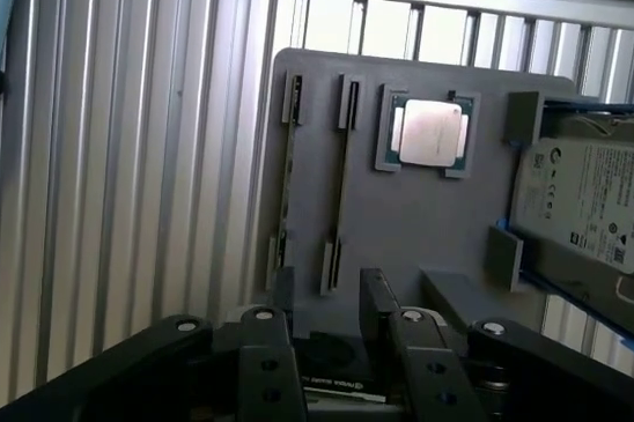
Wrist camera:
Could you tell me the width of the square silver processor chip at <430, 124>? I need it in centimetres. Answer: It measures about 4.4 centimetres.
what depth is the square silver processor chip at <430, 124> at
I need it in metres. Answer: Maybe 0.298 metres.
